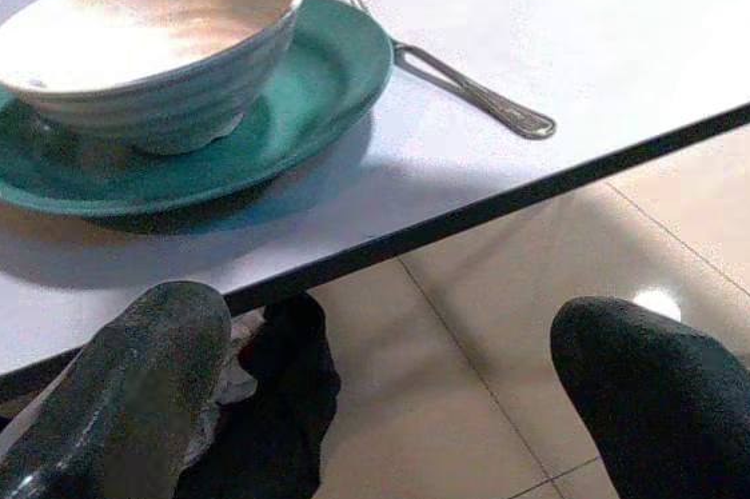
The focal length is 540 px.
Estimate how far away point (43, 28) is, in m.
0.273
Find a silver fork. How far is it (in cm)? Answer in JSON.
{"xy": [523, 122], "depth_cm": 26.1}
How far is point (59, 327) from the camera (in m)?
0.203
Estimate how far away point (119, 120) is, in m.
0.215
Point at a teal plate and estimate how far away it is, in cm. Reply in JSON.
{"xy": [28, 162], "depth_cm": 25.8}
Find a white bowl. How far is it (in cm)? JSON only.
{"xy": [150, 56], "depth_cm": 30.0}
